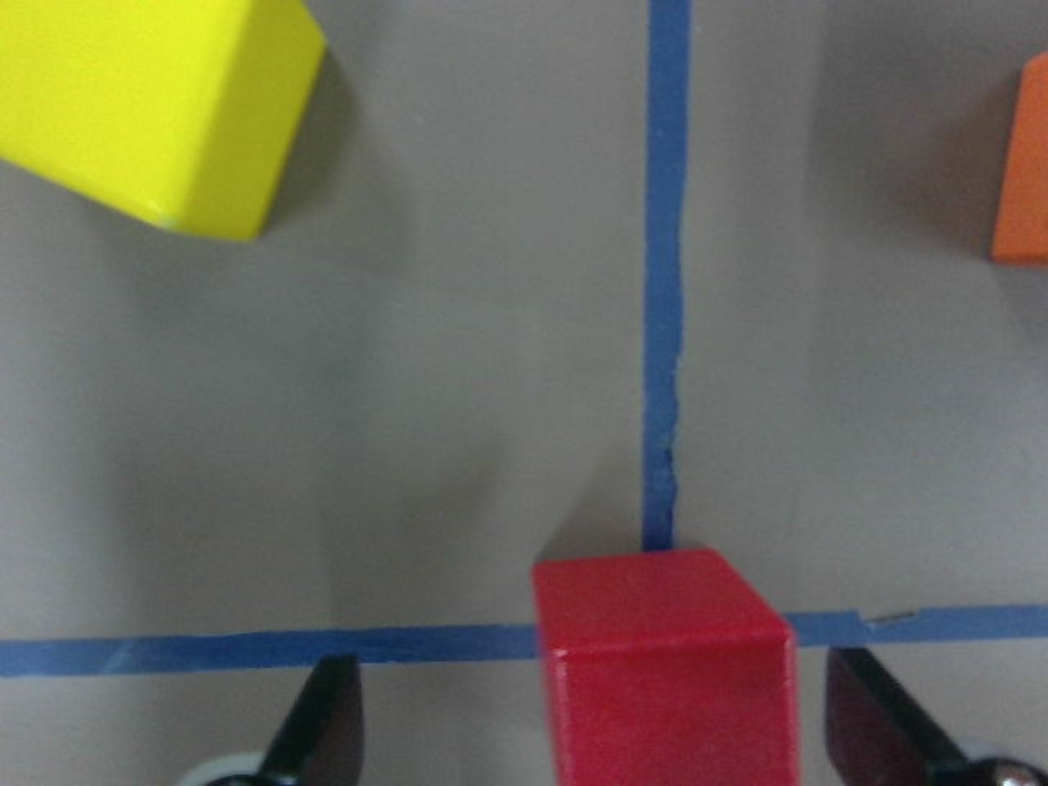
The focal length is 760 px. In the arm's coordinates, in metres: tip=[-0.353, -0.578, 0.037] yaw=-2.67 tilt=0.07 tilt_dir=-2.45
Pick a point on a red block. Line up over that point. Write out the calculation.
Red block: at (672, 667)
Spot straight below the gripper: (587, 668)
Error right in the picture ≈ 0.016 m
Error up in the picture ≈ 0.003 m
Picture right, in the arm's axes = (cos(yaw), sin(yaw)) = (cos(-2.67), sin(-2.67)) = (-0.891, -0.454)
Picture up, in the arm's axes = (-sin(yaw), cos(yaw)) = (0.454, -0.891)
Move = error right * picture right + error up * picture up = 0.016 * (-0.891, -0.454) + 0.003 * (0.454, -0.891) = (-0.013, -0.010) m
Target = tip + move = (-0.353, -0.578) + (-0.013, -0.010) = (-0.366, -0.588) m
Length of the move = sqrt((-0.013)^2 + (-0.010)^2) = 0.016 m
Lined up to begin with (within 0.02 m)? 0.016 < 0.02, so yes
